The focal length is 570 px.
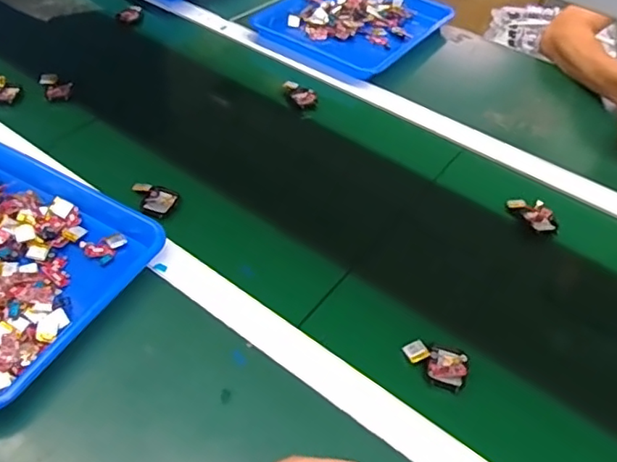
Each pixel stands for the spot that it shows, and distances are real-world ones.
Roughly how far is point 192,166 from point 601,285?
2.846 feet

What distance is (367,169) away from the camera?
1350mm

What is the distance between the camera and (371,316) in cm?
57.8

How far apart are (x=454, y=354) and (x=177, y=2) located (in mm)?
748

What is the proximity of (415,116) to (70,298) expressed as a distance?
1.833 feet

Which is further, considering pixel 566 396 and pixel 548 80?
pixel 566 396

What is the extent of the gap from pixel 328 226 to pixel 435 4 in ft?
1.791

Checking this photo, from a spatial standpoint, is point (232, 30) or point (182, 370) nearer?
point (182, 370)

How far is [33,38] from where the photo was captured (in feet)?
4.818

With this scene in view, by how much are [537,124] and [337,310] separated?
19.07 inches

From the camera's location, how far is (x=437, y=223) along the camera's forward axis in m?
1.328

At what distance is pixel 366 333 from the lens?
568 millimetres

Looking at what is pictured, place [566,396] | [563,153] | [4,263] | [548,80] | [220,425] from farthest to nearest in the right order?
[566,396] → [548,80] → [563,153] → [4,263] → [220,425]

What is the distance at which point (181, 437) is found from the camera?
0.468m

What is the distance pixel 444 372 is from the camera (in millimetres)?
536

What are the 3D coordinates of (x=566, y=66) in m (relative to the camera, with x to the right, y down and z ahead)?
(0.406, -0.262, 0.945)

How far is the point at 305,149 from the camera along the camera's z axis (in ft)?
4.327

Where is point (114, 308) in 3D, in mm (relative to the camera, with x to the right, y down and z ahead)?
(-183, 72, 521)

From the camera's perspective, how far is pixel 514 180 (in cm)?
88.9

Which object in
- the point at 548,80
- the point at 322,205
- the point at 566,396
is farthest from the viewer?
the point at 322,205

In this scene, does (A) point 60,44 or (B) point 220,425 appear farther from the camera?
(A) point 60,44

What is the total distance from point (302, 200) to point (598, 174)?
2.128 ft

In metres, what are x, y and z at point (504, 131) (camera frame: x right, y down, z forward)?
(0.289, -0.149, 0.878)
